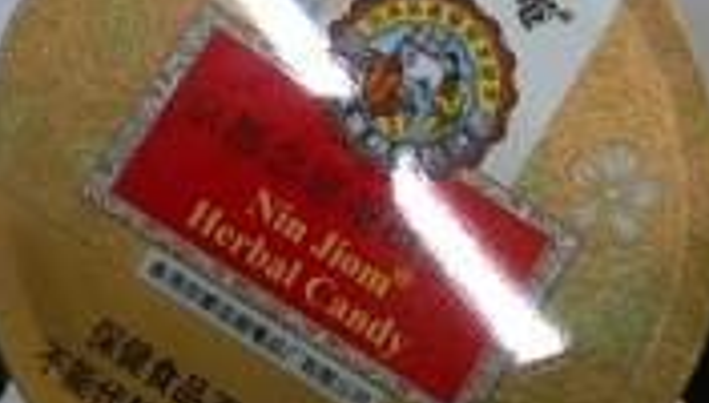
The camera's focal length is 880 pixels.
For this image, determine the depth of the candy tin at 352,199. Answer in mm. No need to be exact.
68 mm
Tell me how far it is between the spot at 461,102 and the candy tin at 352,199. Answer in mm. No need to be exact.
11 mm
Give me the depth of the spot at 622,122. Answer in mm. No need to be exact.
72 mm
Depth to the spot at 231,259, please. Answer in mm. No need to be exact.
68 mm
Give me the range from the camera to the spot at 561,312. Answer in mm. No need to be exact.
71 mm
